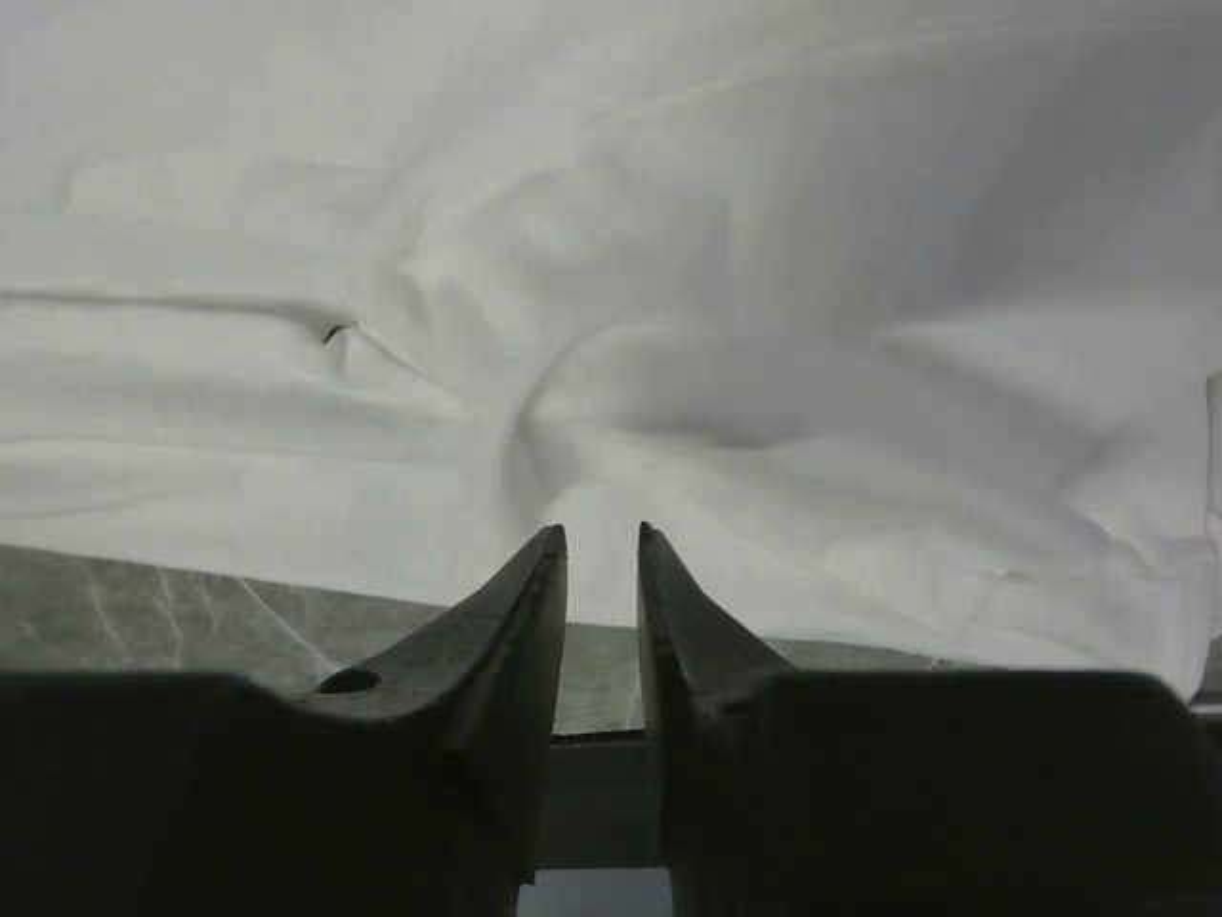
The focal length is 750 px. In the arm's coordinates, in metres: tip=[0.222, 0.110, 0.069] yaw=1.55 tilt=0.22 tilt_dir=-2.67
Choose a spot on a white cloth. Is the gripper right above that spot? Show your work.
White cloth: pixel (825, 287)
Spot straight below the gripper: (632, 382)
Offset right in the picture ≈ 0.045 m
Offset up in the picture ≈ 0.028 m
Picture right, in the arm's axes = (cos(yaw), sin(yaw)) = (cos(1.55), sin(1.55)) = (0.021, 1.000)
Picture up, in the arm's axes = (-sin(yaw), cos(yaw)) = (-1.000, 0.021)
Move = offset right · picture right + offset up · picture up = 0.045 · (0.021, 1.000) + 0.028 · (-1.000, 0.021) = (-0.027, 0.046) m
Goal = tip + move = (0.222, 0.110) + (-0.027, 0.046) = (0.195, 0.156) m
Distance to move = √((-0.027)² + 0.046²) = 0.053 m
Lined up (within 0.02 m)? 0.053 ≥ 0.02, so no
